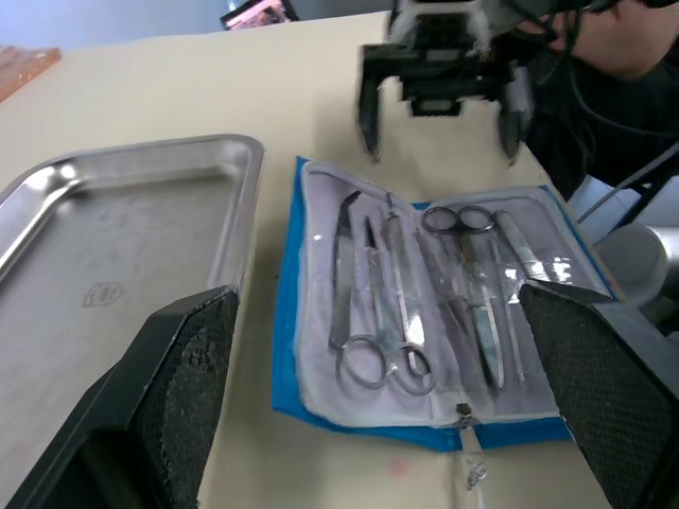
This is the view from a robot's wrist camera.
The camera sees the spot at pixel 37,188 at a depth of 13.4 in.
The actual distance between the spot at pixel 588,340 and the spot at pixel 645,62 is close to 33.6 in.
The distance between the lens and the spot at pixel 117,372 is 2.5 in.
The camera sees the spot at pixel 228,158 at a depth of 13.4 in.
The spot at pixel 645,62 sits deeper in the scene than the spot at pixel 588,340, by 24.6 in.
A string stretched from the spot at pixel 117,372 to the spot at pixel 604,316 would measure 3.1 in.
